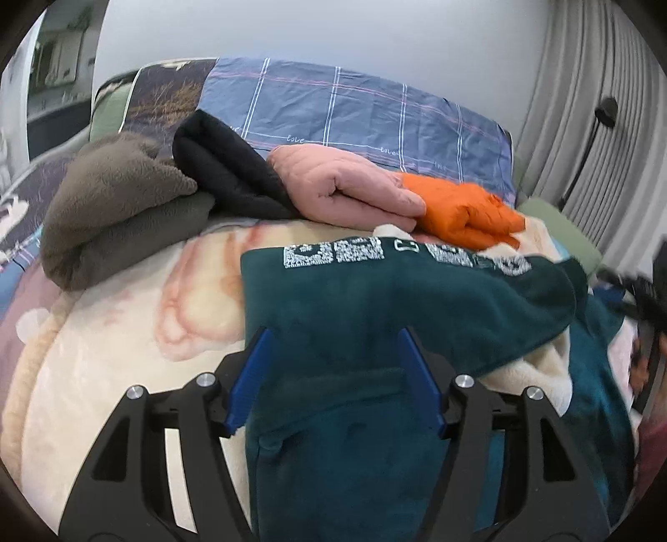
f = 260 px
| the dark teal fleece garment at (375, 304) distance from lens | 8.0 inches. |
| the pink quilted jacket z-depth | 14.0 inches. |
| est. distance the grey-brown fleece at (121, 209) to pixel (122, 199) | 0.5 inches. |
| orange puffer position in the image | (463, 213) |
